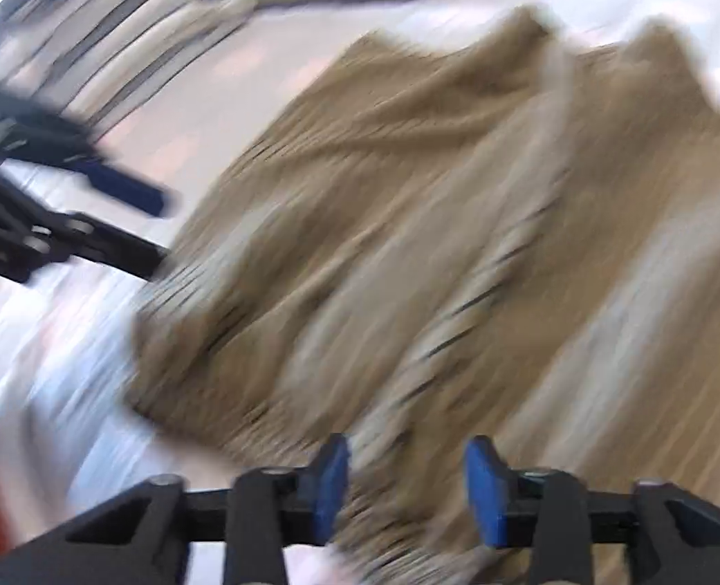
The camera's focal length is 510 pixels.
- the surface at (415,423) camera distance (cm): 23
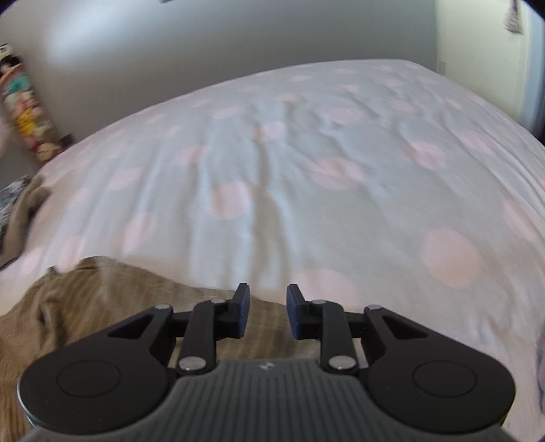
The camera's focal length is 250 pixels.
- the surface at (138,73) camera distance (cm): 125
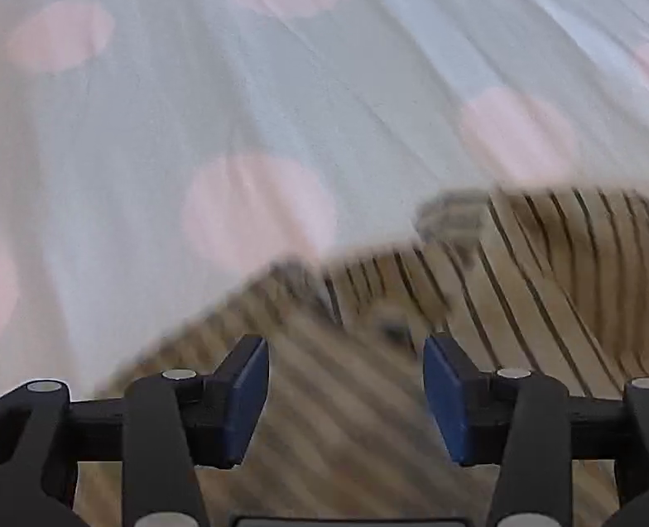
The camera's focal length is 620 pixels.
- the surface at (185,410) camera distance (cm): 10
